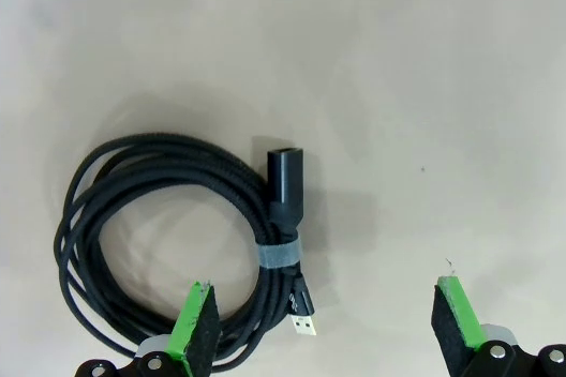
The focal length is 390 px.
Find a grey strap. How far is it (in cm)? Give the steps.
Location: (276, 256)
Edge pixels: (259, 258), (300, 250)
Size in pixels = sqrt((300 - 259)**2 + (258 - 250)**2) = 42 px
Actual size ~ 1.8 cm
Distance = focal length * actual size / size in pixels = 390 * 1.8 / 42 = 16.7 cm
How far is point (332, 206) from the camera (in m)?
0.181
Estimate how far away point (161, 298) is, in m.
0.195
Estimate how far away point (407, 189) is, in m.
0.180
